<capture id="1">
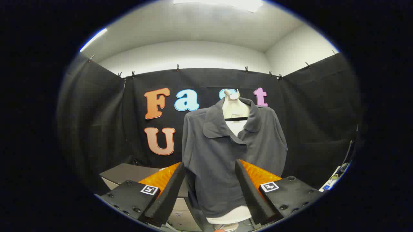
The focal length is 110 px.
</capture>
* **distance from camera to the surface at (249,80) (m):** 1.10
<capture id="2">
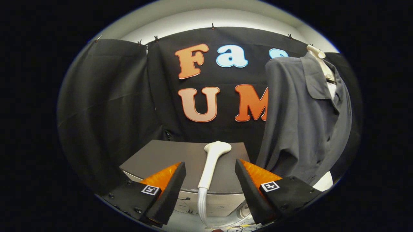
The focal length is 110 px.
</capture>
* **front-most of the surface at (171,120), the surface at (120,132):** surface at (120,132)
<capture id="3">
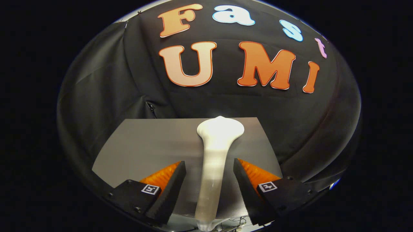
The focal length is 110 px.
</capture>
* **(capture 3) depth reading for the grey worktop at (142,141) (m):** 0.24
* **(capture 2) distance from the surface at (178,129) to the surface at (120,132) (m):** 0.58
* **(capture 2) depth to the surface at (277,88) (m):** 0.19
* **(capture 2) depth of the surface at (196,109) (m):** 0.87
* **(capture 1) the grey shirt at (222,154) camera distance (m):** 0.37
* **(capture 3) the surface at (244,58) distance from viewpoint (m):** 0.46
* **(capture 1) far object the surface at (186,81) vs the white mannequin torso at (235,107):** surface at (186,81)
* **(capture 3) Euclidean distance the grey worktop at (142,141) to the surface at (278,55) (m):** 0.79
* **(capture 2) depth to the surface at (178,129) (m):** 1.03
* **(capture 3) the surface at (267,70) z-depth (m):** 0.48
